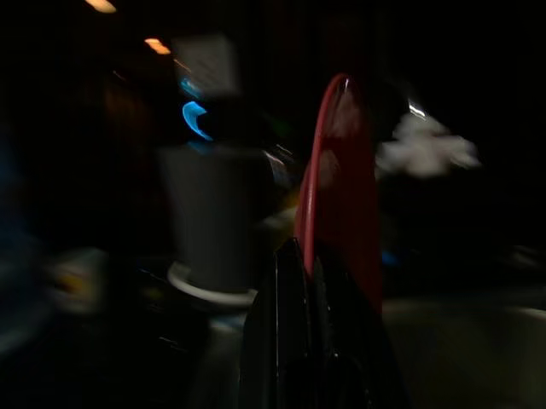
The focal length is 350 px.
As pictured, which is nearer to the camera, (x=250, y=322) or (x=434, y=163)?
(x=250, y=322)

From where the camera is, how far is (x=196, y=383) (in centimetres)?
39.0

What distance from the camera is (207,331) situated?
1.540 feet

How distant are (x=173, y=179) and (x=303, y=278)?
15.70 inches

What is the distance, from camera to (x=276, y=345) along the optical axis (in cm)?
6.7

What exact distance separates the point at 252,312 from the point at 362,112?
5.09 inches

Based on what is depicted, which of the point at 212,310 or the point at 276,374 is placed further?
the point at 212,310

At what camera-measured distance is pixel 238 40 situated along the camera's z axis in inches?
20.64

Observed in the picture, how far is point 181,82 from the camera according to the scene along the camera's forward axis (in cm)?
53.8

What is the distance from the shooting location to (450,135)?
338 millimetres

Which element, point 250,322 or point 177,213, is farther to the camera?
point 177,213

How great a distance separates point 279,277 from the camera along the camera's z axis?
0.266 feet

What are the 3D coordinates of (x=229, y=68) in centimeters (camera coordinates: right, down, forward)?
(-7.0, -19.9, 52.9)

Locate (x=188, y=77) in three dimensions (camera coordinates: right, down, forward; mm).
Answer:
(-135, -188, 535)

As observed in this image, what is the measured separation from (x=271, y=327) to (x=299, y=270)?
17mm

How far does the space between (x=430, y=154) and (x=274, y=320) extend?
1.017 feet

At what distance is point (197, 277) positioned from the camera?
476 millimetres

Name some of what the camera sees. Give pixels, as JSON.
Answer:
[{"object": "plate", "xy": [342, 187]}]
